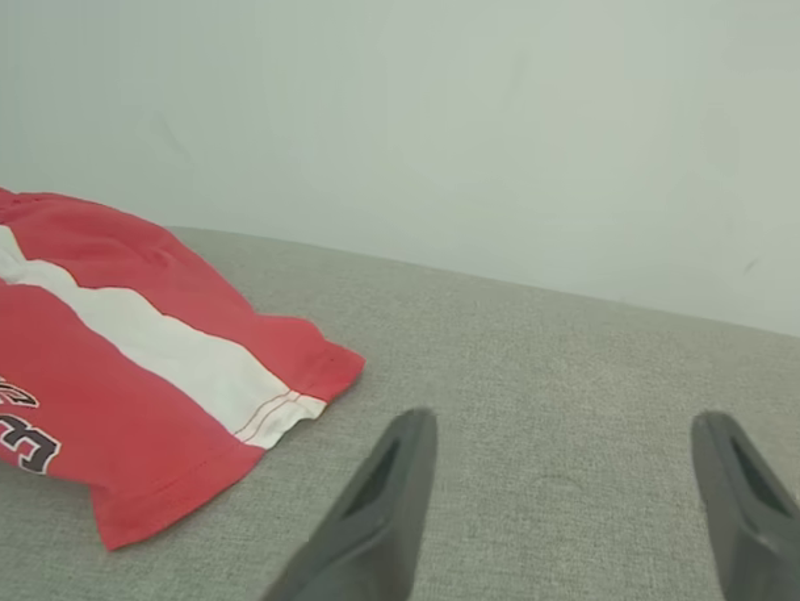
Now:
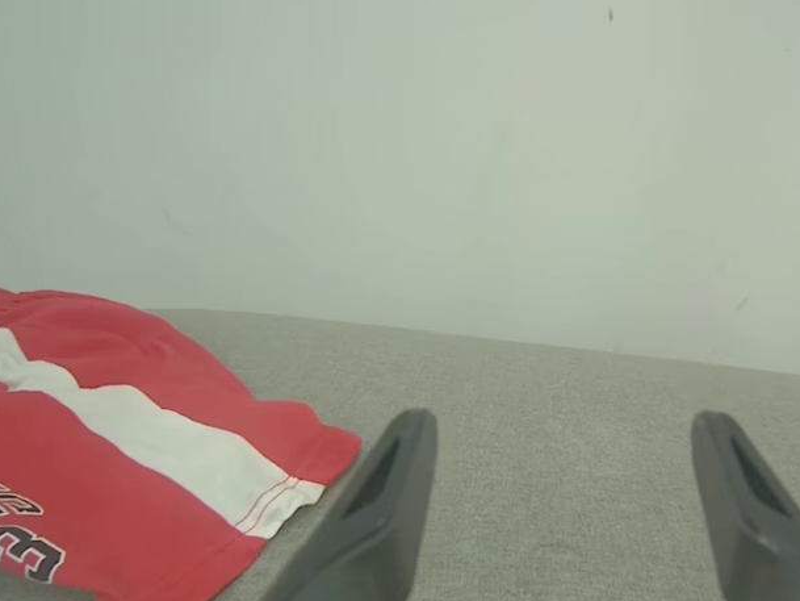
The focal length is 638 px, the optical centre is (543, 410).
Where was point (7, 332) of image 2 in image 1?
[5, 230]
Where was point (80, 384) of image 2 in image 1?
[80, 284]
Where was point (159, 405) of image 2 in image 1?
[160, 311]
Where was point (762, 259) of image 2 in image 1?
[777, 222]
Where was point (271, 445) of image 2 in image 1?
[273, 358]
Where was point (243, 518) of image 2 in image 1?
[243, 427]
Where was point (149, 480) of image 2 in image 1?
[148, 382]
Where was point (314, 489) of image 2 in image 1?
[316, 405]
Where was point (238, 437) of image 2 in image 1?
[240, 347]
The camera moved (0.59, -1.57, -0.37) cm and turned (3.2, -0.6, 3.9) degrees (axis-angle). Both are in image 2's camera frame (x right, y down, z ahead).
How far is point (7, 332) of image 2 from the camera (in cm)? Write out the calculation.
Match in image 1: (5, 230)
Lens distortion: too large to triangulate
Estimated depth ~ 33.9 cm
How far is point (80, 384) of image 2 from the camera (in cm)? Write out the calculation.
Match in image 1: (80, 284)
Lens distortion: too large to triangulate
Estimated depth ~ 31.3 cm
